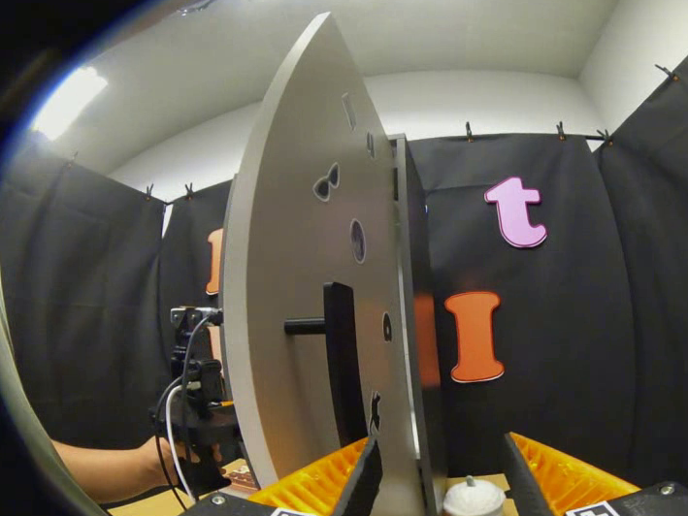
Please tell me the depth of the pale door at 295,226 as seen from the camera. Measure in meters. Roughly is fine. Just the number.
0.16
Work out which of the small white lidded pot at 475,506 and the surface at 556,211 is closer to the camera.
small white lidded pot at 475,506
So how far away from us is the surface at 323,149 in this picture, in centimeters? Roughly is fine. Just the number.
20
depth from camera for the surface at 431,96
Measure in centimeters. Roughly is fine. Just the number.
138
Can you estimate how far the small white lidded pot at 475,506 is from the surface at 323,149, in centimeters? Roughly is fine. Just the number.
56
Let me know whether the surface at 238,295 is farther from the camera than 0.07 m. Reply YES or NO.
YES
